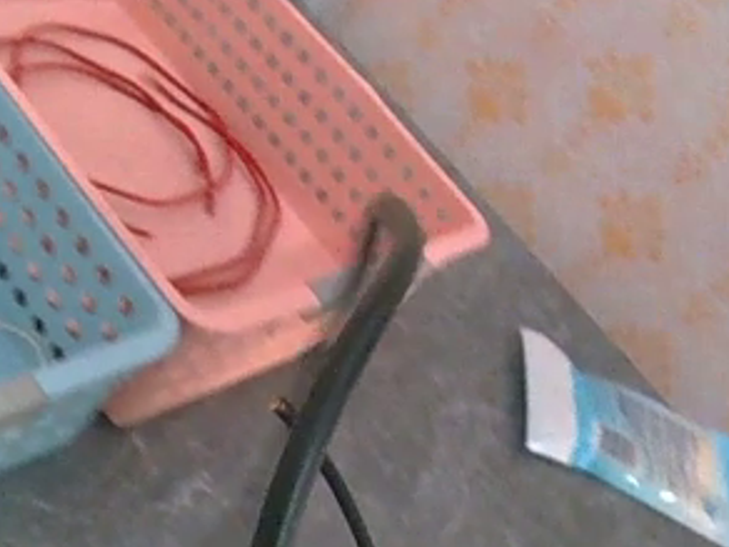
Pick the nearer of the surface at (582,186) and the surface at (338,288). surface at (338,288)
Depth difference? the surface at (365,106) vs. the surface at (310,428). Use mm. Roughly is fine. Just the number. 441
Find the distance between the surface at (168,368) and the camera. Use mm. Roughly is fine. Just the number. 364
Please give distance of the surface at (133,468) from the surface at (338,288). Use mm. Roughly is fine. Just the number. 110
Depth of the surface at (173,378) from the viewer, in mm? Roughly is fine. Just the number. 377
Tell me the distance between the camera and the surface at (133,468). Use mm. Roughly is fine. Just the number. 387
